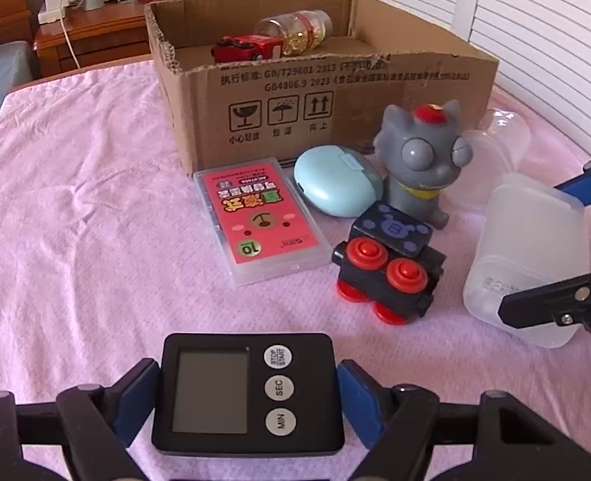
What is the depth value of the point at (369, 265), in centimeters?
Estimated at 18.4cm.
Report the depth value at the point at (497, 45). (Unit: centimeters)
Its depth is about 61.4cm.
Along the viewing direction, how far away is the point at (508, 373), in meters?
About 0.178m.
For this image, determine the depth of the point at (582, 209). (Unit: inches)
7.8in.
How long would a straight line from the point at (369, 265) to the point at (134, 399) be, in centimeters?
About 11.5cm, straight-line.
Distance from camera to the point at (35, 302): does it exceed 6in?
yes
